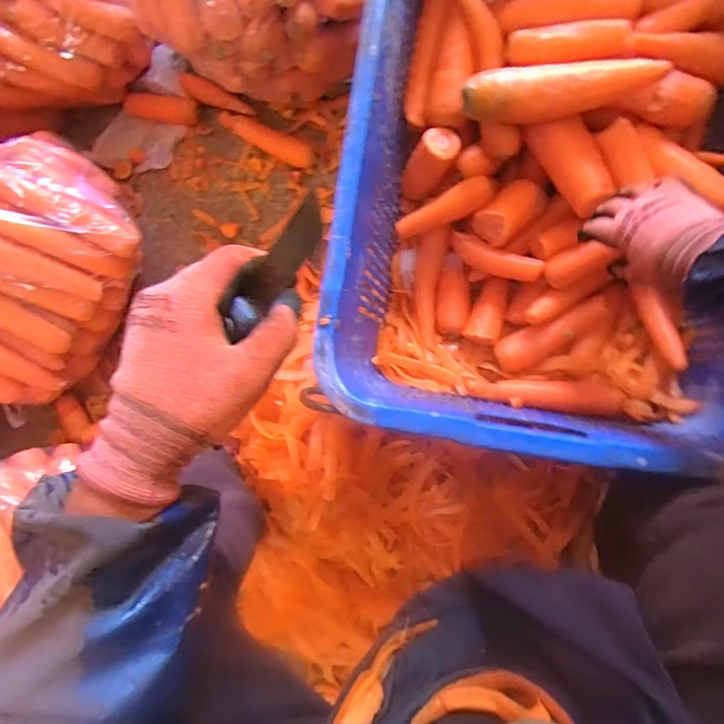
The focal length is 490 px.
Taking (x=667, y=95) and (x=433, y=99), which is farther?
(x=433, y=99)

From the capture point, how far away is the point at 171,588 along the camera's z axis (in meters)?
0.265

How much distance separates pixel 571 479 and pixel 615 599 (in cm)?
33.0

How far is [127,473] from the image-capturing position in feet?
0.780

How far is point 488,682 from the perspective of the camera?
1.257ft

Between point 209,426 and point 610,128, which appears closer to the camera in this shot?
point 209,426

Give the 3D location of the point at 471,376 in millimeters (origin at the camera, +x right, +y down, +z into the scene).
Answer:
(145, 19, 647)

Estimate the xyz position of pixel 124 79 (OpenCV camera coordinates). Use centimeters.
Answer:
(-36.6, -43.7, 75.9)

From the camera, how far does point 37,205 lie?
0.584 meters

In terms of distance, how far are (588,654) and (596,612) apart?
0.032 m

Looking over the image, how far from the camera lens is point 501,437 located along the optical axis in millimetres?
450

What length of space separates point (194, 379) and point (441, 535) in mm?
520

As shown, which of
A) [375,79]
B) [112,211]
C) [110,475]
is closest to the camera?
[110,475]

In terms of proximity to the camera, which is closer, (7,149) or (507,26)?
(507,26)

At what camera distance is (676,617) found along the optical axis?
310 millimetres

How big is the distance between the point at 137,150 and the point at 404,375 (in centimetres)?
58.8

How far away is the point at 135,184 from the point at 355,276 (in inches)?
20.04

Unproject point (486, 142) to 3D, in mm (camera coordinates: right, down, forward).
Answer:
(153, -268, 601)

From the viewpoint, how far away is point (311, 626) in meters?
0.710

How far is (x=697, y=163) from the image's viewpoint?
1.766 feet

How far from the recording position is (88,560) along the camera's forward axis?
8.91 inches

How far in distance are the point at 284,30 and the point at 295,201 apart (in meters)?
0.245

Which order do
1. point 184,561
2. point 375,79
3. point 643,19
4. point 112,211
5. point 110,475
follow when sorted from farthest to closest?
1. point 112,211
2. point 643,19
3. point 375,79
4. point 184,561
5. point 110,475
